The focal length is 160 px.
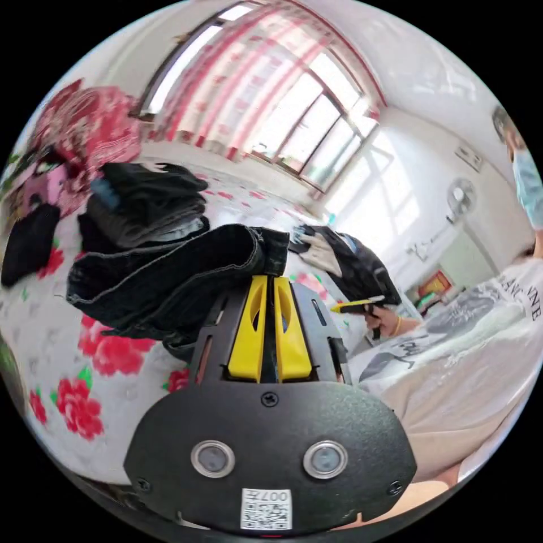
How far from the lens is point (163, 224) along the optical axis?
41.7 cm

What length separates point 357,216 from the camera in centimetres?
228.0

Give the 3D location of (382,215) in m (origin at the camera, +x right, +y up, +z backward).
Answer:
(1.667, 0.935, -1.984)

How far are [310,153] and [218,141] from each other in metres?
1.720

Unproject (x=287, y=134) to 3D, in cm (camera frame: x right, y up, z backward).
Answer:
(21.8, 211.4, -179.7)

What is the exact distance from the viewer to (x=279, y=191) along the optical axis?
7.555ft

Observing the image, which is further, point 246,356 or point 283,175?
point 283,175

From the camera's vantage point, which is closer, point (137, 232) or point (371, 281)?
point (137, 232)

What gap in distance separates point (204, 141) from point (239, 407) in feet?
6.337

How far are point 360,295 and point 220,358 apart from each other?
3.749 feet

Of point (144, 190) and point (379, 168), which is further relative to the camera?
point (379, 168)

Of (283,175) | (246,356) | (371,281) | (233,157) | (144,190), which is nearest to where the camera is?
(246,356)

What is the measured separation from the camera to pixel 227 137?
4.093 ft

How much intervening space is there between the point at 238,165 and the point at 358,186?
6.303ft

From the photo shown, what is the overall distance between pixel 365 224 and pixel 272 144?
187.5 centimetres

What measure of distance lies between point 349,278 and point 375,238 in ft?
5.314

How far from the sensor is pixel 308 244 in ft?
3.988

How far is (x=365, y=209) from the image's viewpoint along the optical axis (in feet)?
7.117

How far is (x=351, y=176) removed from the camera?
2215 millimetres

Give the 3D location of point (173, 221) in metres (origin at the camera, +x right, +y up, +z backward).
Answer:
(-0.330, 0.183, -0.451)

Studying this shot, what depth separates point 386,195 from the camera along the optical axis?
1.875 metres

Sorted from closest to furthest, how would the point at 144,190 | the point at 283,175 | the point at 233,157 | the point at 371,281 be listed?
the point at 144,190 → the point at 371,281 → the point at 233,157 → the point at 283,175

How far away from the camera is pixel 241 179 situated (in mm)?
1782
